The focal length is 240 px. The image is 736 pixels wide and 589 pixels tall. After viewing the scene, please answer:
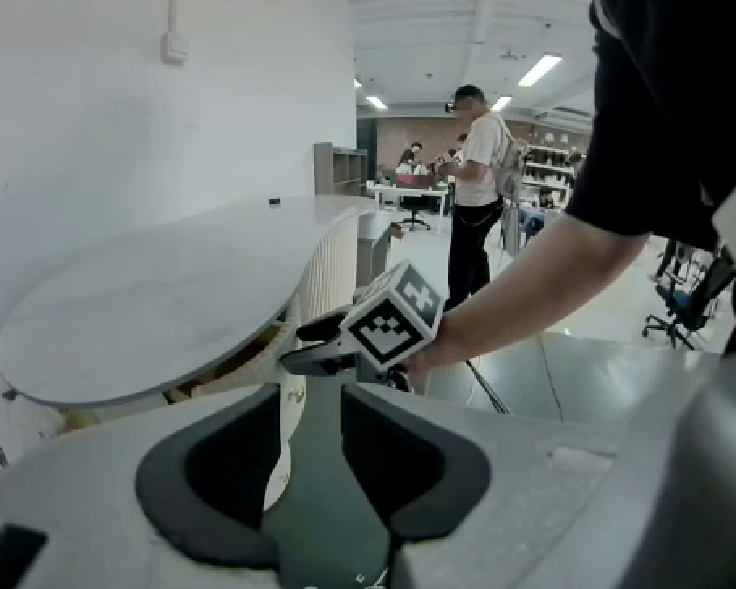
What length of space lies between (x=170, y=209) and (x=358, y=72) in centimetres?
440.9

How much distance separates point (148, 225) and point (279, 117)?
88.0cm

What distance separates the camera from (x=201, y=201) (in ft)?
2.299

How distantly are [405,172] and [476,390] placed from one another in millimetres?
3751

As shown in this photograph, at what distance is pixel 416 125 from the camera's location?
494.6cm

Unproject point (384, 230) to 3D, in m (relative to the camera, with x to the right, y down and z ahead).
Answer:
(0.133, -0.487, 1.846)

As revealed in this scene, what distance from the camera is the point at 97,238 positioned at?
15.05 inches

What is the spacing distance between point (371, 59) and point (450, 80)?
62.65 inches

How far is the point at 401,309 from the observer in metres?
0.218

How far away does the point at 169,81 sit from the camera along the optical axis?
1.382 ft

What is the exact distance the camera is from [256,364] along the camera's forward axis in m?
0.265

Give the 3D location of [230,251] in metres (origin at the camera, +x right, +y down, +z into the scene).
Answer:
(-0.252, -0.077, 0.396)

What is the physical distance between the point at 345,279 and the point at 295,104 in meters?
1.046

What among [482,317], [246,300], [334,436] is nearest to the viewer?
[482,317]

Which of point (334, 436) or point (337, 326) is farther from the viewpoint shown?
point (334, 436)

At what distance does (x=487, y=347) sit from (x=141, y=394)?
31.1cm

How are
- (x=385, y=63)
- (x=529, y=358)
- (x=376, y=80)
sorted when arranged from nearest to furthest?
1. (x=529, y=358)
2. (x=385, y=63)
3. (x=376, y=80)

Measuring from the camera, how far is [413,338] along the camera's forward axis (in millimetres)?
226

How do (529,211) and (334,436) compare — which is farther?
(529,211)

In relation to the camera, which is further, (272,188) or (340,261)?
(272,188)

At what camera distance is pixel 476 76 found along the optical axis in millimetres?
3220

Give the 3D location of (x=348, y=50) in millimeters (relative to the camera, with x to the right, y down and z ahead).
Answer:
(-54, -2194, 1601)

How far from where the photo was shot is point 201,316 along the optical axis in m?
0.228
